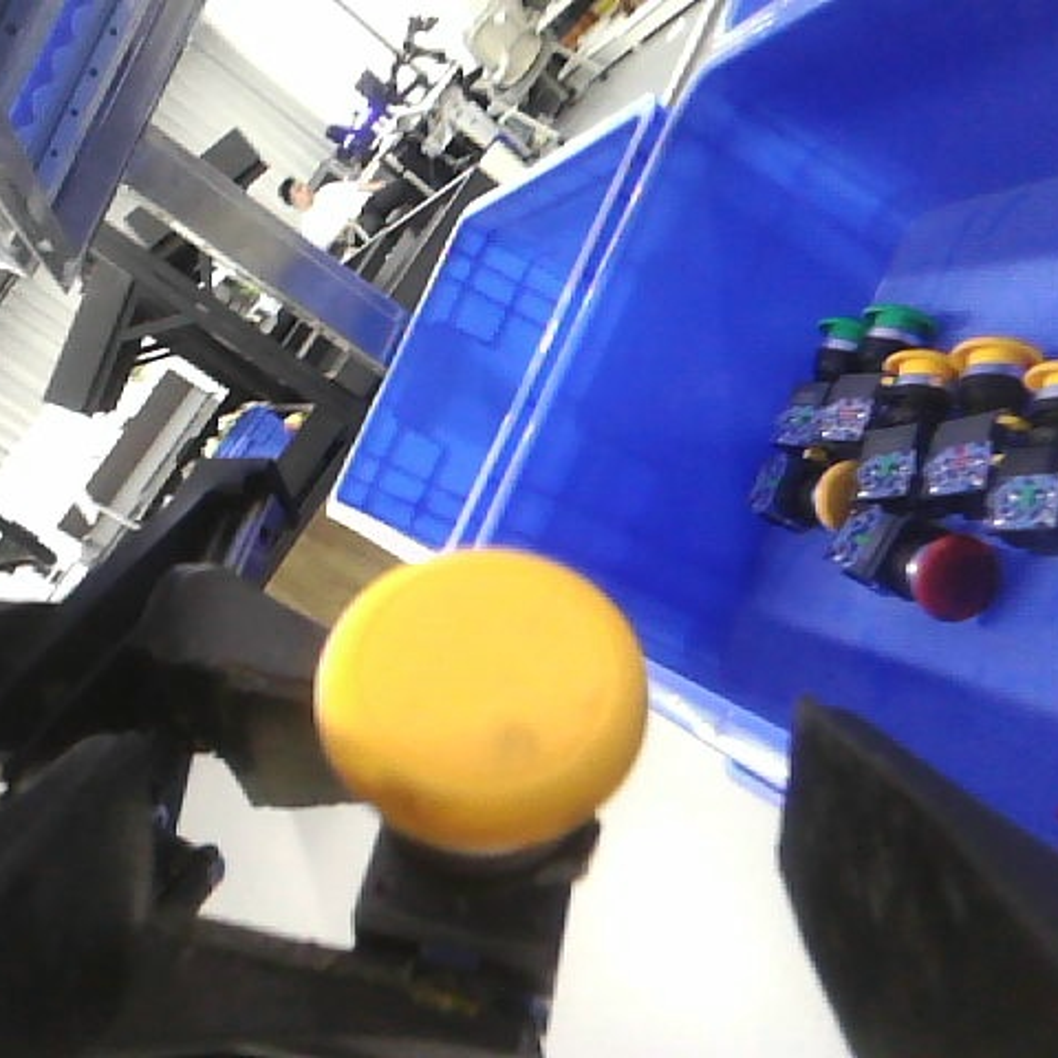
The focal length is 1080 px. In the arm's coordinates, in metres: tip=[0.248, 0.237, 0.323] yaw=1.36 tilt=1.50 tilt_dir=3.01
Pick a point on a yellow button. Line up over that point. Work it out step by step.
Yellow button: at (483, 677)
Going straight down, the gripper lands at: (473, 801)
Gap right in the image: about 0.008 m
Gap up in the image: about 0.011 m
Image right, in the arm's axes = (cos(yaw), sin(yaw)) = (cos(1.36), sin(1.36)) = (0.209, 0.978)
Image up, in the arm's axes = (-sin(yaw), cos(yaw)) = (-0.978, 0.209)
Move = gap right * image right + gap up * image up = 0.008 * (0.209, 0.978) + 0.011 * (-0.978, 0.209) = (-0.009, 0.010) m
Goal = tip + move = (0.248, 0.237) + (-0.009, 0.010) = (0.239, 0.247) m
Length of the move = sqrt((-0.009)^2 + 0.010^2) = 0.013 m
Lined up before moving (within 0.02 m)? 0.013 < 0.02, so yes
